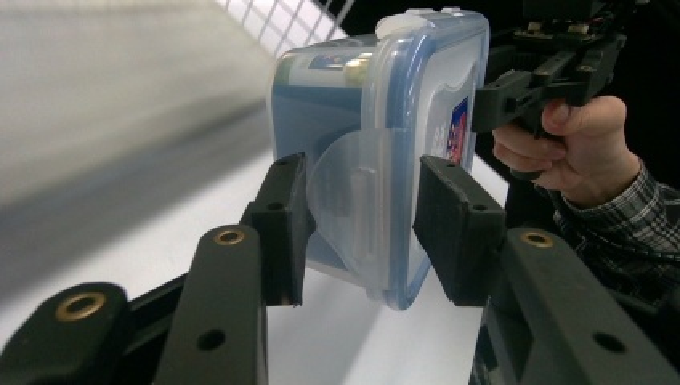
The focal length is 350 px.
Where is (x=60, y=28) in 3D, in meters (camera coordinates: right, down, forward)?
(-0.203, -0.119, 0.250)

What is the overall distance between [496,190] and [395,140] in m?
0.462

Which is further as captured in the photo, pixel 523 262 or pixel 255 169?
pixel 255 169

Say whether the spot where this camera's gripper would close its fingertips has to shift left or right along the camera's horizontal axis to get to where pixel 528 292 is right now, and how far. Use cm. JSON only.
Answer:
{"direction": "right", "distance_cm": 2.4}

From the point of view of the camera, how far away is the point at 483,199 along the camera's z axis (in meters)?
0.083

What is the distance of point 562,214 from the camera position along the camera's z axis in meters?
0.328

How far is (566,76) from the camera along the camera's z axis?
20.1 cm

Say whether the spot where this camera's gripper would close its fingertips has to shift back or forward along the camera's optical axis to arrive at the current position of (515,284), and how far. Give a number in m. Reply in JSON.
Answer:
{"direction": "back", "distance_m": 0.043}

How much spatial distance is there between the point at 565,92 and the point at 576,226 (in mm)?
183

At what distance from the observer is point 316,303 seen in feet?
0.815

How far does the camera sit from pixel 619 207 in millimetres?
283

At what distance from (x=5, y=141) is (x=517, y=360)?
25.3 centimetres

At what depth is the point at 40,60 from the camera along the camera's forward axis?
227 millimetres

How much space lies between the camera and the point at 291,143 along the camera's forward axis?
0.147m

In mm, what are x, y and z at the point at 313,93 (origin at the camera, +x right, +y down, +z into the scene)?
(-10, -36, 128)

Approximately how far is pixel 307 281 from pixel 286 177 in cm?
17.3

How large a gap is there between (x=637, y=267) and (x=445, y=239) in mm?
327

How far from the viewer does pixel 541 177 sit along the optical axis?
11.05 inches

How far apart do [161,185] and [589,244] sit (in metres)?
0.370

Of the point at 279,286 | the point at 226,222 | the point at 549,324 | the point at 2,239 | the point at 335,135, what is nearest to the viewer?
the point at 549,324

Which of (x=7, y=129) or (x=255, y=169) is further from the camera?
(x=255, y=169)

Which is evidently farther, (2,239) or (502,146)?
(502,146)

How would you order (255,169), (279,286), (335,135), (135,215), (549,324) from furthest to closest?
(255,169), (135,215), (335,135), (279,286), (549,324)

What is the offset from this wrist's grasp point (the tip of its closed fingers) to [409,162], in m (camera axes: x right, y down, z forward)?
(0.013, -0.012, 0.003)

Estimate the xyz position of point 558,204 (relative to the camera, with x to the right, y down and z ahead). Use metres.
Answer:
(0.204, 0.011, 0.324)

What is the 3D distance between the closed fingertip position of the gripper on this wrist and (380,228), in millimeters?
22

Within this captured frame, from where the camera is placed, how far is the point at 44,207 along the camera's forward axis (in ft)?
0.622
